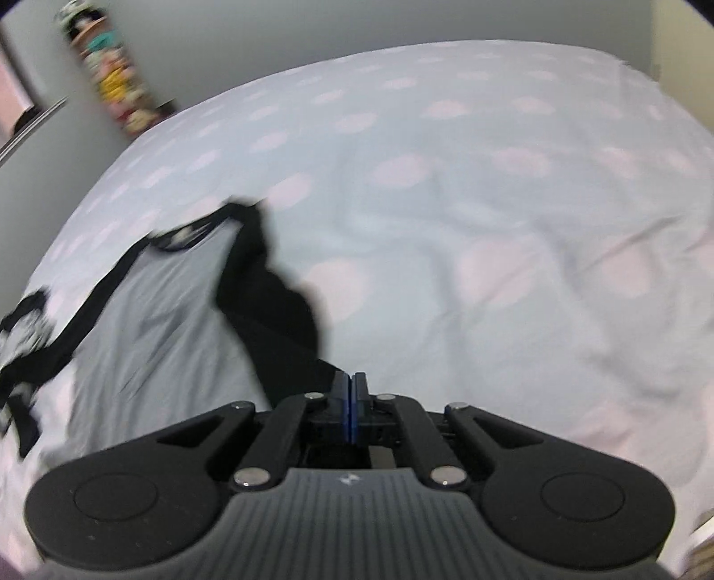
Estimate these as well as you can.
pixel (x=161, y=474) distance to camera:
51 millimeters
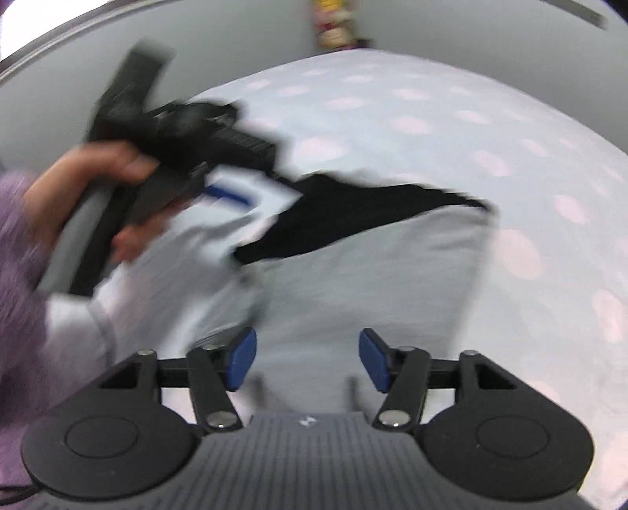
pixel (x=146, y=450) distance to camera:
39 millimeters
